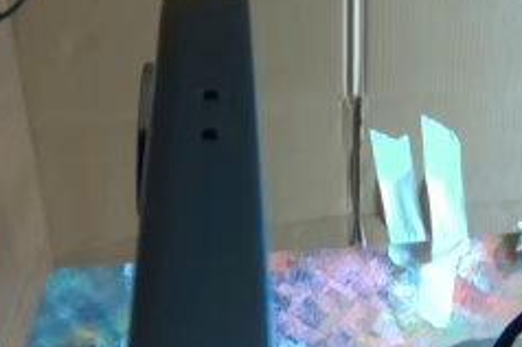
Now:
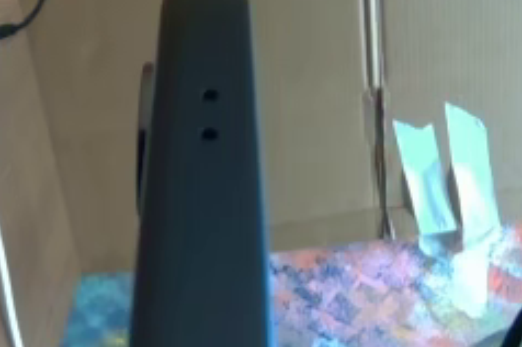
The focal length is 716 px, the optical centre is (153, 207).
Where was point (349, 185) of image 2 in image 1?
[324, 191]
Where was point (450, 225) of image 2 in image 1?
[420, 235]
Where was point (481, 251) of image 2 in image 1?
[449, 263]
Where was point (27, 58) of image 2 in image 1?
[10, 46]
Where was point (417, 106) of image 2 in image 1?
[394, 116]
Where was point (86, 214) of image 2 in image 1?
[61, 206]
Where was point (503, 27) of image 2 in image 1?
[482, 43]
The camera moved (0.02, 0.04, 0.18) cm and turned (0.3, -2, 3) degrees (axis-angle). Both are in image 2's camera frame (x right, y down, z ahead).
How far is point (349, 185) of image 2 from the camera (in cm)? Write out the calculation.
Same point in image 1: (324, 191)
Lens distortion: small
Corrected for the turn = (324, 191) rotated by (-0.3, 2, -3) degrees = (350, 185)
Parallax in x = 350 - 349 = 1 px, too small to triangulate
Depth ≈ 97.9 cm
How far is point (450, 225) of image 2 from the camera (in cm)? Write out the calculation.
Same point in image 1: (420, 235)
Lens distortion: small
Corrected for the turn = (420, 235) rotated by (-0.3, 2, -3) degrees = (450, 224)
Parallax in y = 224 - 225 = -1 px, too small to triangulate
Depth ≈ 99.9 cm
